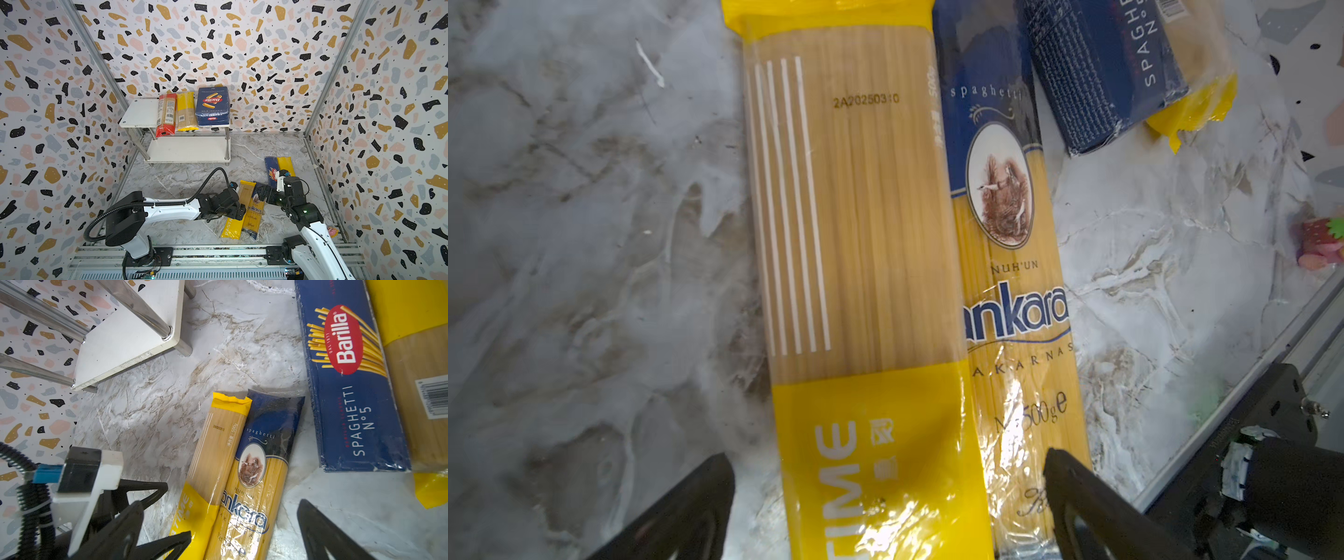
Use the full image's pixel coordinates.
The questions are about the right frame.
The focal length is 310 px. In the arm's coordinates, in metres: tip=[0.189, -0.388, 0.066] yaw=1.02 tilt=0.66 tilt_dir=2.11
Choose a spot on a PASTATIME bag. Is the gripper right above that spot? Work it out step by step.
PASTATIME bag: at (860, 218)
Where the gripper would land: (863, 445)
Offset right in the image ≈ -0.003 m
Offset up in the image ≈ 0.083 m
Image right, in the arm's axes = (cos(yaw), sin(yaw)) = (cos(1.02), sin(1.02)) = (0.523, 0.852)
Image up, in the arm's axes = (-sin(yaw), cos(yaw)) = (-0.852, 0.523)
Move = offset right × image right + offset up × image up = -0.003 × (0.523, 0.852) + 0.083 × (-0.852, 0.523) = (-0.072, 0.041) m
New position = tip + move = (0.189, -0.388) + (-0.072, 0.041) = (0.117, -0.347) m
Distance to move = √((-0.072)² + 0.041²) = 0.083 m
Lined up (within 0.02 m)? 0.083 ≥ 0.02, so no
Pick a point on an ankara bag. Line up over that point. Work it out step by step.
Ankara bag: at (1006, 301)
Where the gripper would land: (863, 445)
Offset right in the image ≈ 0.068 m
Offset up in the image ≈ 0.054 m
Image right, in the arm's axes = (cos(yaw), sin(yaw)) = (cos(1.02), sin(1.02)) = (0.523, 0.852)
Image up, in the arm's axes = (-sin(yaw), cos(yaw)) = (-0.852, 0.523)
Move = offset right × image right + offset up × image up = 0.068 × (0.523, 0.852) + 0.054 × (-0.852, 0.523) = (-0.010, 0.086) m
New position = tip + move = (0.189, -0.388) + (-0.010, 0.086) = (0.179, -0.302) m
Distance to move = √((-0.010)² + 0.086²) = 0.087 m
Lined up before the move (within 0.02 m)? 0.087 ≥ 0.02, so no
